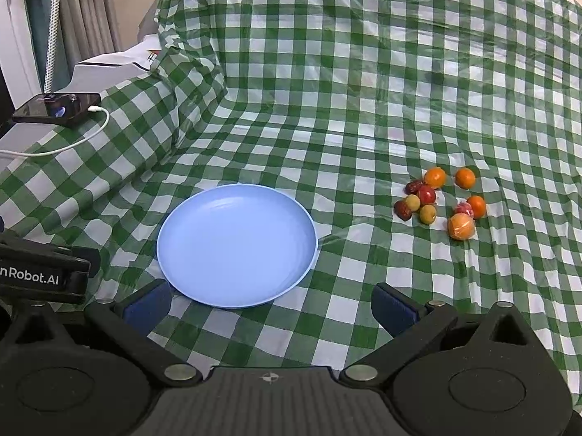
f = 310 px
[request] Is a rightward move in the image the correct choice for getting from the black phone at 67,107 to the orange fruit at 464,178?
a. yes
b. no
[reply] a
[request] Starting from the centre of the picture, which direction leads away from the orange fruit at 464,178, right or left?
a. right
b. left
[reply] b
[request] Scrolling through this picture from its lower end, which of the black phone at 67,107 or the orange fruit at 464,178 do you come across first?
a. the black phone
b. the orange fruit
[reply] b
